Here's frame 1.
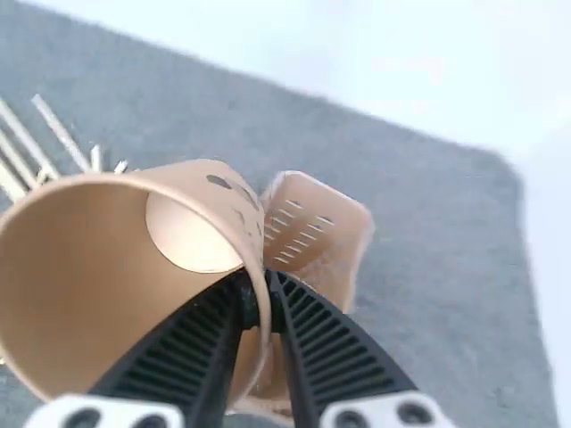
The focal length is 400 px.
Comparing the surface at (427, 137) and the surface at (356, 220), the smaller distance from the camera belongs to the surface at (356, 220).
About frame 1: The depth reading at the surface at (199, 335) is 0.10 m.
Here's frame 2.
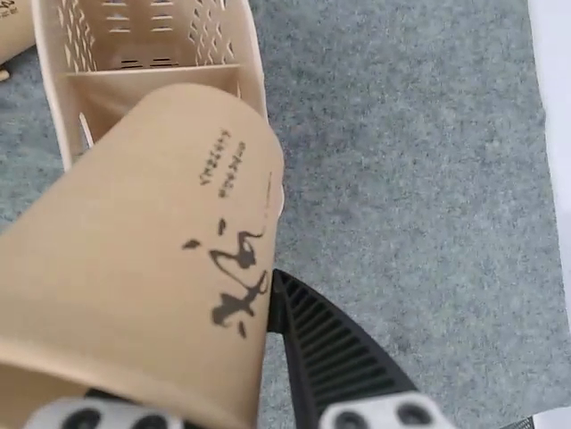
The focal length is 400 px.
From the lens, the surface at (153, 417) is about 0.07 m away.
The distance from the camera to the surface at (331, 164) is 0.34 m.
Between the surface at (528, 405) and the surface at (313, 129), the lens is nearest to the surface at (313, 129).
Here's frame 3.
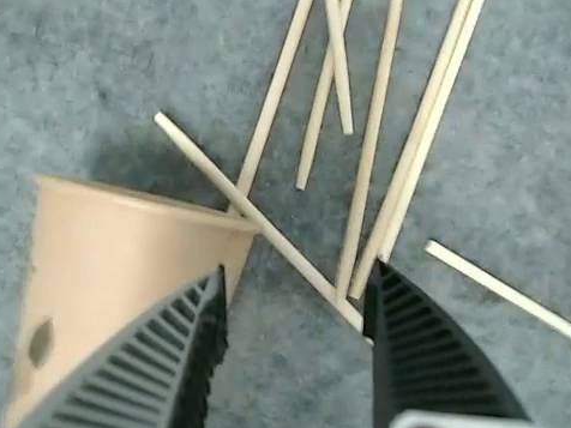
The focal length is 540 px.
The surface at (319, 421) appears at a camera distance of 0.22 m.
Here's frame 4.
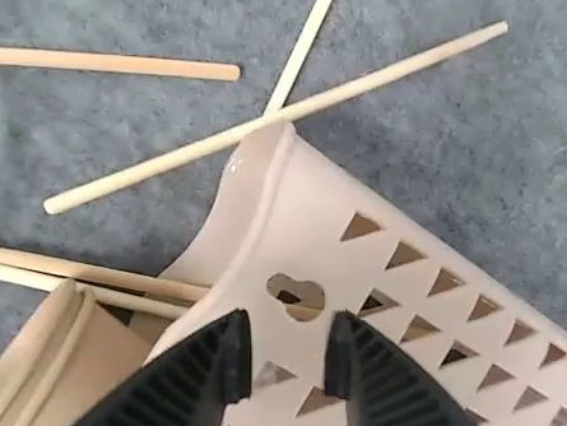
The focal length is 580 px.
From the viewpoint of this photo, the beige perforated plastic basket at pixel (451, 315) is 0.18 m away.
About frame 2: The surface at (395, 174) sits 0.36 m from the camera.
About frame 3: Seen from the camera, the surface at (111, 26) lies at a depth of 0.23 m.
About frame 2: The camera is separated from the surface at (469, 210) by 0.38 m.
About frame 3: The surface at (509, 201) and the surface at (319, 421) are 0.12 m apart.
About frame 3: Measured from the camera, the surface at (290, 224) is 0.23 m away.
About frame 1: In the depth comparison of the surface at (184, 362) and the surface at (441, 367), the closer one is the surface at (184, 362).
